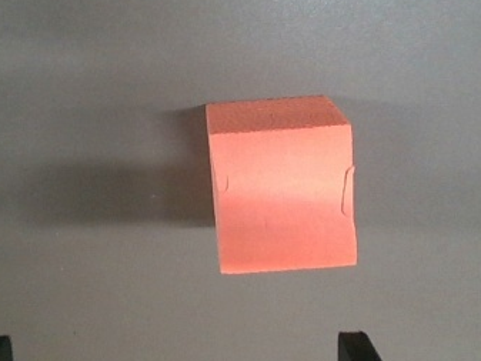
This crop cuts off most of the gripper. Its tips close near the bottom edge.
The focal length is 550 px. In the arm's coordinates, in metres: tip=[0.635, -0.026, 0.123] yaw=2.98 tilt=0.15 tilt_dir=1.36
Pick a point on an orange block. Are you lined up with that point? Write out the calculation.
Orange block: at (281, 151)
Spot straight below the gripper: (191, 188)
Gap right in the image ≈ 0.039 m
Gap up in the image ≈ 0.039 m
Image right, in the arm's axes = (cos(yaw), sin(yaw)) = (cos(2.98), sin(2.98)) = (-0.987, 0.161)
Image up, in the arm's axes = (-sin(yaw), cos(yaw)) = (-0.161, -0.987)
Move = gap right × image right + gap up × image up = 0.039 × (-0.987, 0.161) + 0.039 × (-0.161, -0.987) = (-0.045, -0.032) m
New position = tip + move = (0.635, -0.026) + (-0.045, -0.032) = (0.590, -0.058) m
Distance to move = √((-0.045)² + (-0.032)²) = 0.055 m
Lined up (within 0.02 m)? 0.055 ≥ 0.02, so no
